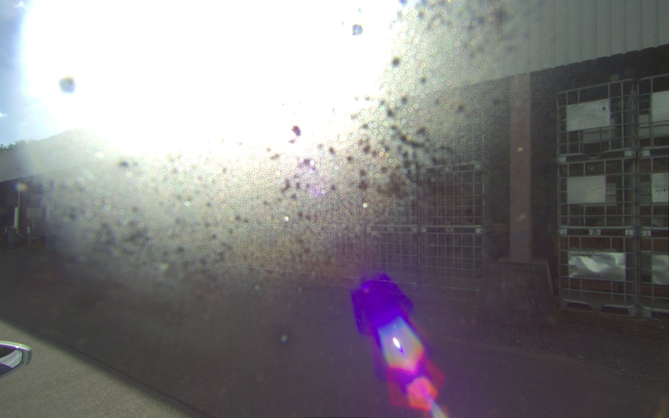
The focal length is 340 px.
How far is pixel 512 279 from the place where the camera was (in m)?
4.96

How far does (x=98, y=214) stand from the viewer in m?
24.7

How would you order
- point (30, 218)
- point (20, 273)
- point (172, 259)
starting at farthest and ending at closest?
point (30, 218) > point (172, 259) > point (20, 273)

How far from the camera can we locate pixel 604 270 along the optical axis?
5259 mm

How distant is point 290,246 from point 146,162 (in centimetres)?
1790

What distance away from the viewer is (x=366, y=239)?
29.6ft

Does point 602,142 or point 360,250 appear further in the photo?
point 360,250

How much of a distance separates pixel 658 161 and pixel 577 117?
1509 millimetres

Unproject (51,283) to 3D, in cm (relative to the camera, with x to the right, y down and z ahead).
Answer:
(-677, 155, 816)

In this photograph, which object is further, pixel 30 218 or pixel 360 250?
pixel 30 218

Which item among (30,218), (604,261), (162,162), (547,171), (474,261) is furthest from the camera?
(30,218)

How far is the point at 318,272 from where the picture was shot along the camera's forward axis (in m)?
8.41

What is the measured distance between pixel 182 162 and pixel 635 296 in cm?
2146

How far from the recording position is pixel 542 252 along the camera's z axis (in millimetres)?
11139

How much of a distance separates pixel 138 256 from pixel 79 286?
6277 millimetres

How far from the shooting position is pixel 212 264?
36.1ft

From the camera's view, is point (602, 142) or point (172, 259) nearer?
point (602, 142)

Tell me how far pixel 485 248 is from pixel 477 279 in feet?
2.21

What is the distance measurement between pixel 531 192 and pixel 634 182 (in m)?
1.48

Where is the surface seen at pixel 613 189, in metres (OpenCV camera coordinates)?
(5.00, -0.44, 6.13)

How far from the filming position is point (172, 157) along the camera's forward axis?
67.4ft

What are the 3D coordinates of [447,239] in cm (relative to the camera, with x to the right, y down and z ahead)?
(266, 55, 808)

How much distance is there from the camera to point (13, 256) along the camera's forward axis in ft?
44.5
